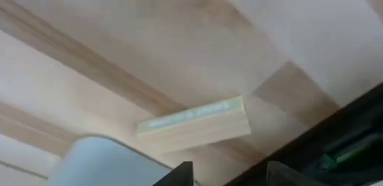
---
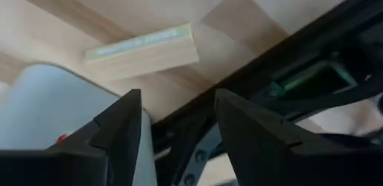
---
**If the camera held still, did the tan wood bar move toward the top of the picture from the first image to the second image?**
Yes.

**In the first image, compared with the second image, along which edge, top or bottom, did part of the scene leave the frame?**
Bottom.

